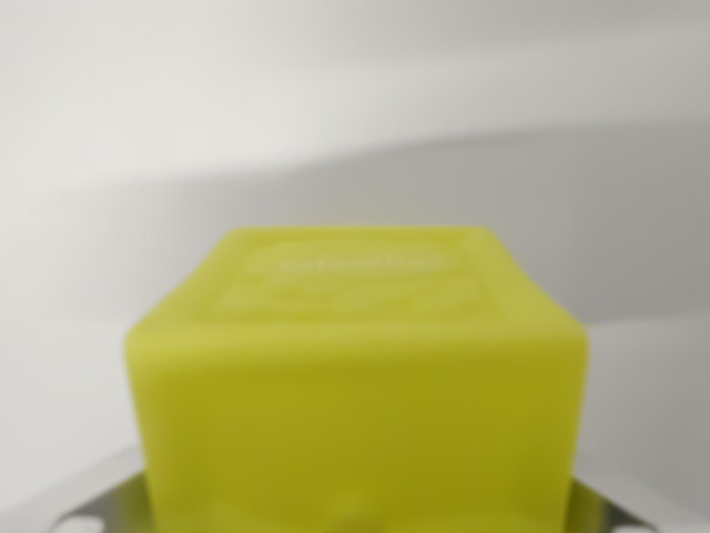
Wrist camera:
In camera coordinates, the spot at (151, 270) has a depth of 16.7 centimeters.
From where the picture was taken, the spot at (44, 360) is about 17.6 centimeters away.
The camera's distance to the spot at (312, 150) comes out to 15.6 centimeters.
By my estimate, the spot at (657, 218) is 16.1 centimeters from the camera.
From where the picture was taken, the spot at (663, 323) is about 17.1 centimeters away.
